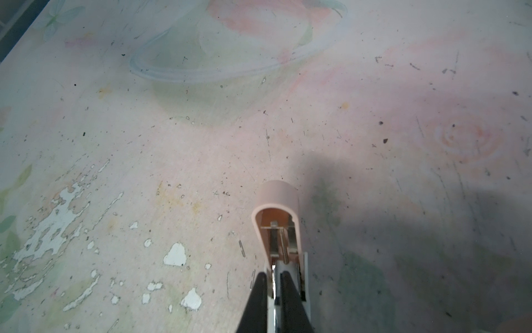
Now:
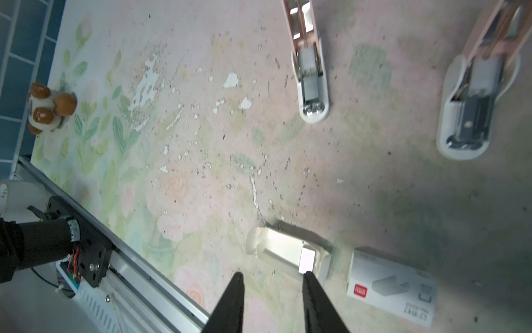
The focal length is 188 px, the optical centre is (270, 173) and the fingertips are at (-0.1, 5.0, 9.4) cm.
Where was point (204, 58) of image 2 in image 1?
[143, 211]
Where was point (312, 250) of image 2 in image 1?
out of view
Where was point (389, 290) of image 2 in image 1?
out of view
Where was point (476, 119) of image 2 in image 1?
out of view
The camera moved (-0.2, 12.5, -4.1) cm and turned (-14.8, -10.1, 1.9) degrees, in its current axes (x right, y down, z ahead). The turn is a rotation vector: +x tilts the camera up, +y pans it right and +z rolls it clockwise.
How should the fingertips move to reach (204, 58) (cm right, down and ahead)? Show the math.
Same point in image 1: (143, 211)
Lens distortion: small, but non-square pixels can throw off triangulation
Depth by eye: about 23.9 cm
Right of the camera: about -8.5 cm
Down from the camera: about -13.8 cm
Offset = (right, down, depth) - fingertips = (-8.5, -13.8, 23.9) - (-0.1, 5.0, 9.4) = (-8.4, -18.8, 14.5) cm
Would closing now pinch that exact spot? no
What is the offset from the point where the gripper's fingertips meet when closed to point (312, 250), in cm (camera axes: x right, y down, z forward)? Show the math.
Same point in image 1: out of view, so can't triangulate
Depth by eye: about 17.0 cm
Right of the camera: about 3.8 cm
Down from the camera: about 6.5 cm
Offset = (right, down, depth) - fingertips = (3.8, 6.5, 17.0) - (-0.1, 5.0, 9.4) = (3.9, 1.5, 7.6) cm
Would closing now pinch that exact spot? no
